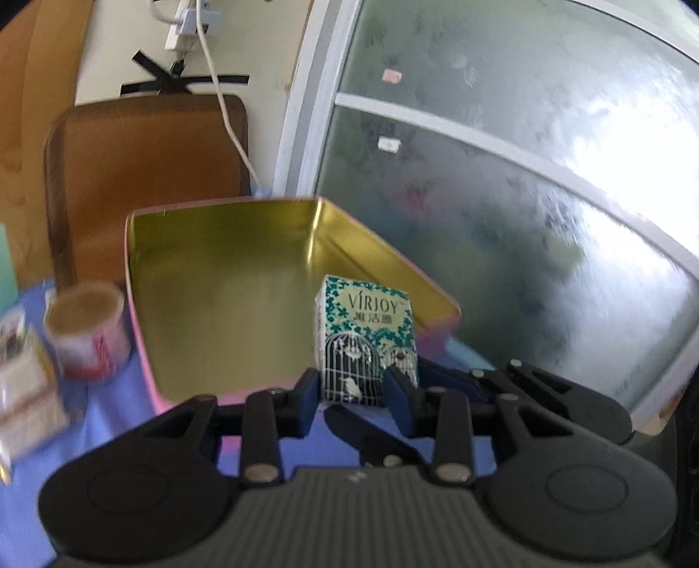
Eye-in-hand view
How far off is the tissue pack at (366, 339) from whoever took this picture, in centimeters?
16.2 cm or so.
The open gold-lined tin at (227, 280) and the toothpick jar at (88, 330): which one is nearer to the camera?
I'd say the toothpick jar.
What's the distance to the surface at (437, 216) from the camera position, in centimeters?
It's roughly 47.7 cm from the lens.
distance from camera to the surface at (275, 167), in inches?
24.7 in.
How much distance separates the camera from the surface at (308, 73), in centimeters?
The depth is 50.1 cm.
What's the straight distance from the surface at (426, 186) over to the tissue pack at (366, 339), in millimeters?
It comes to 378 mm.
